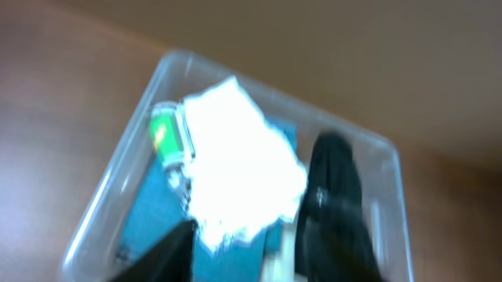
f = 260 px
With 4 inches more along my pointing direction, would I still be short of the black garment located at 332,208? Yes.
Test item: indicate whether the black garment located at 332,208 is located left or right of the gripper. To reach the black garment located at 332,208, the hand has to go right.
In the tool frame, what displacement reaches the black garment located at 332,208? The fingertips will meet the black garment located at 332,208 after a gripper-frame move of 4.2 inches right, 6.1 inches down and 7.5 inches forward.
